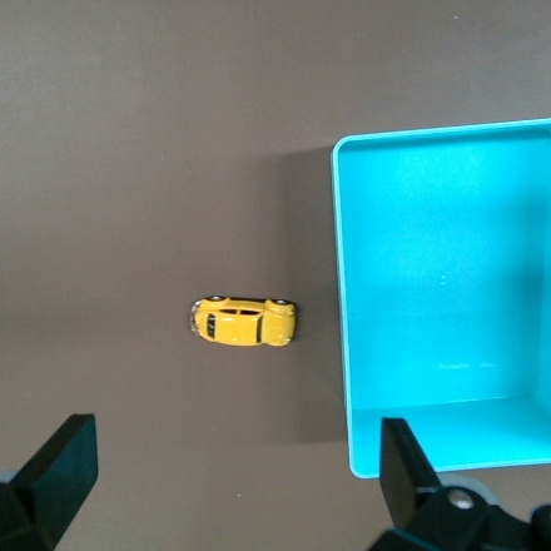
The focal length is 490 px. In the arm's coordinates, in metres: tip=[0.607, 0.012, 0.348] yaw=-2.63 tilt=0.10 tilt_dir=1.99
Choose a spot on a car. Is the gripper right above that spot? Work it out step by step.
Car: at (243, 322)
Spot straight below the gripper: (264, 237)
Error right in the picture: about -0.022 m
Error up in the picture: about -0.082 m
Picture right, in the arm's axes = (cos(yaw), sin(yaw)) = (cos(-2.63), sin(-2.63)) = (-0.872, -0.490)
Picture up, in the arm's axes = (-sin(yaw), cos(yaw)) = (0.490, -0.872)
Move = error right * picture right + error up * picture up = -0.022 * (-0.872, -0.490) + (-0.082) * (0.490, -0.872) = (-0.021, 0.082) m
Target = tip + move = (0.607, 0.012) + (-0.021, 0.082) = (0.586, 0.094) m
Distance to move = sqrt((-0.021)^2 + 0.082^2) = 0.085 m
Lined up (within 0.02 m)? 0.085 >= 0.02, so no
